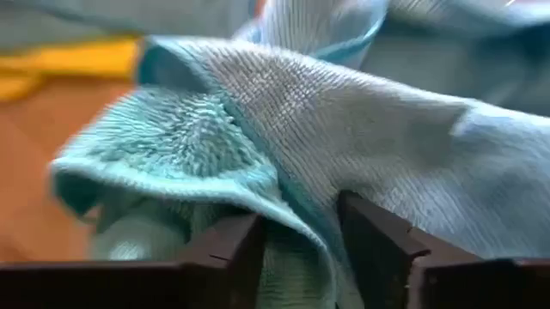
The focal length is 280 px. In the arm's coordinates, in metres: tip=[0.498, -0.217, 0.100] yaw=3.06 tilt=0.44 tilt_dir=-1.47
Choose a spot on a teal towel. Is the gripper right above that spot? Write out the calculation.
Teal towel: at (296, 202)
Where the gripper would land: (307, 202)
Error right in the picture ≈ -0.004 m
Error up in the picture ≈ 0.002 m
Picture right, in the arm's axes = (cos(yaw), sin(yaw)) = (cos(3.06), sin(3.06)) = (-0.997, 0.082)
Picture up, in the arm's axes = (-sin(yaw), cos(yaw)) = (-0.082, -0.997)
Move = error right * picture right + error up * picture up = -0.004 * (-0.997, 0.082) + 0.002 * (-0.082, -0.997) = (0.004, -0.002) m
New position = tip + move = (0.498, -0.217) + (0.004, -0.002) = (0.502, -0.219) m
Length of the move = sqrt(0.004^2 + (-0.002)^2) = 0.004 m
Lined up (within 0.02 m)? 0.004 < 0.02, so yes
